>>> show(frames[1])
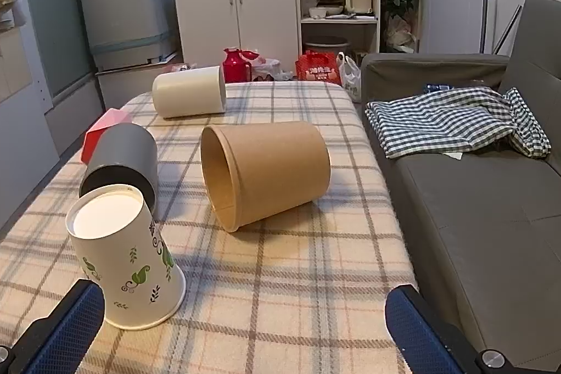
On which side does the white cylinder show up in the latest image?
Left
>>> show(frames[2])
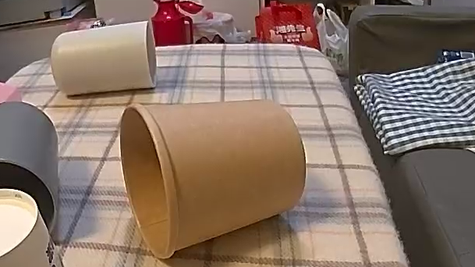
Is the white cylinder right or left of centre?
Left
